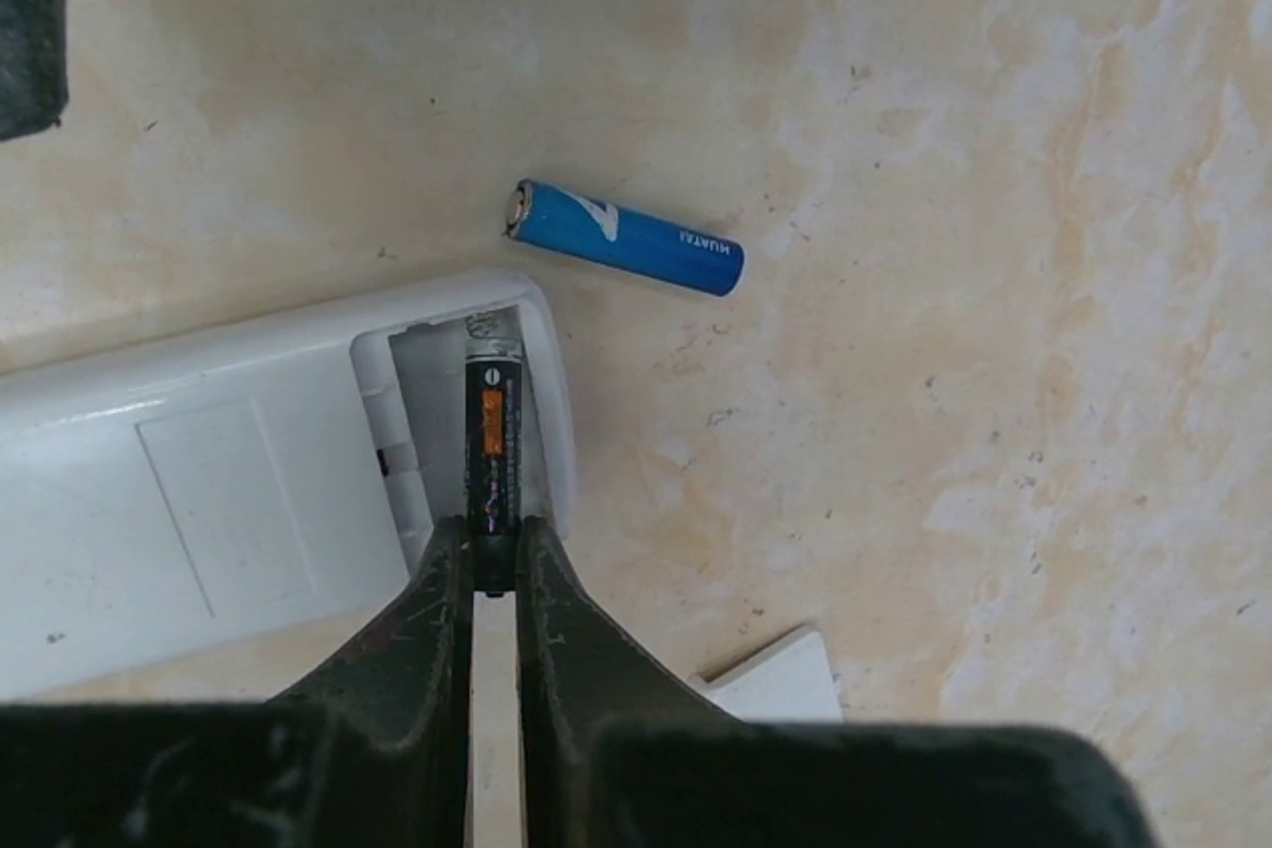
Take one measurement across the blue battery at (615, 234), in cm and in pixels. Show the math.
Real span ≈ 4.3 cm
Edges: (512, 206), (740, 270)
Span in the image = √((740 - 512)² + (270 - 206)²) = 237 px
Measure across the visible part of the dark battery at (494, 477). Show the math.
Real span ≈ 4.2 cm
Edges: (494, 339), (494, 594)
Span in the image = 594 - 339 = 255 px
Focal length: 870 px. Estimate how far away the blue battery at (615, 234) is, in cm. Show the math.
Distance from the camera = focal length × real span / span in the image = 870 × 4.3 / 237 = 15.8 cm
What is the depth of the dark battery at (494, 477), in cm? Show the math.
Distance from the camera = focal length × real span / span in the image = 870 × 4.2 / 255 = 14.3 cm
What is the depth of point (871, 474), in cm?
19.5
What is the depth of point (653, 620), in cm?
19.7
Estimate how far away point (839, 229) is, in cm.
16.8
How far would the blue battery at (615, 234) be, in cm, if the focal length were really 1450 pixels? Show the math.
Distance from the camera = focal length × real span / span in the image = 1450 × 4.3 / 237 = 26.3 cm
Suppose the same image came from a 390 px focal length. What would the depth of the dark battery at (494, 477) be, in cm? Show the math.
Distance from the camera = focal length × real span / span in the image = 390 × 4.2 / 255 = 6.4 cm
